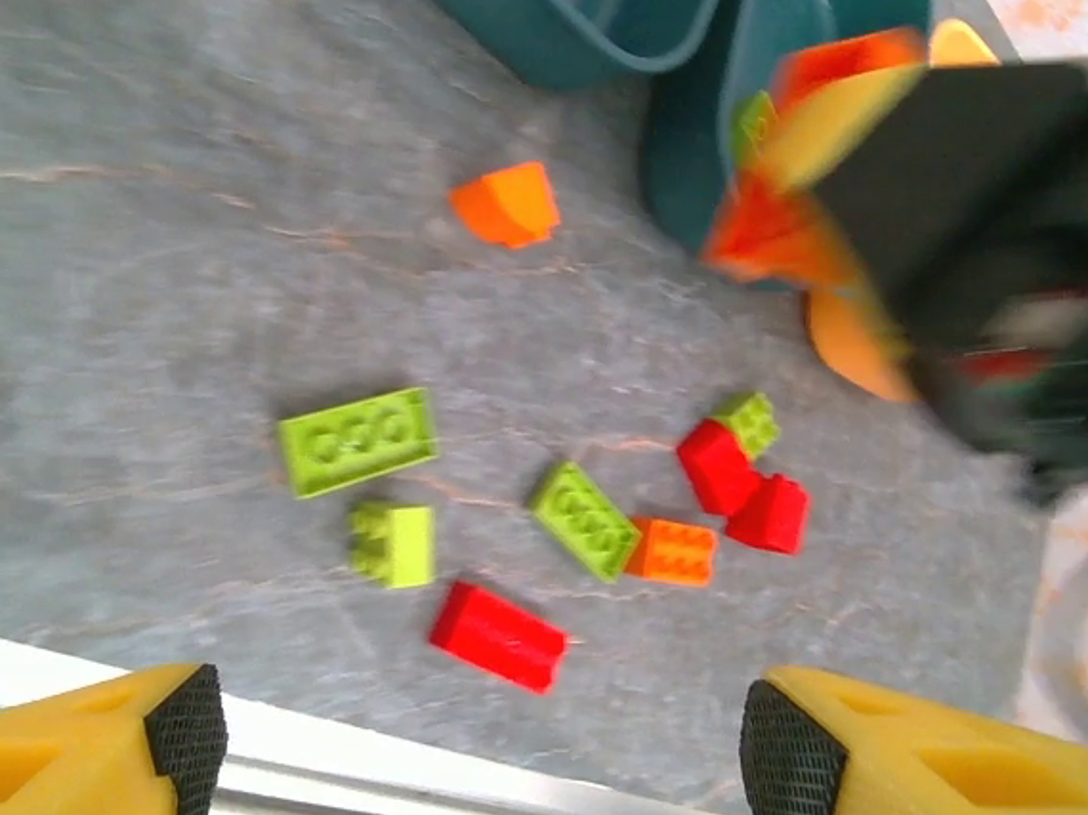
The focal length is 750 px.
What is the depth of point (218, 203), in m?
0.287
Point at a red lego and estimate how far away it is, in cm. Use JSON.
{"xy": [480, 628], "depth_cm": 33.6}
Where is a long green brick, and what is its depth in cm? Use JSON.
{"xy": [354, 443], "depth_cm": 31.2}
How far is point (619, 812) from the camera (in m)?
0.413
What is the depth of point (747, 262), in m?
0.213
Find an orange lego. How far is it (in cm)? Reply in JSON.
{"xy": [506, 205], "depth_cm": 32.3}
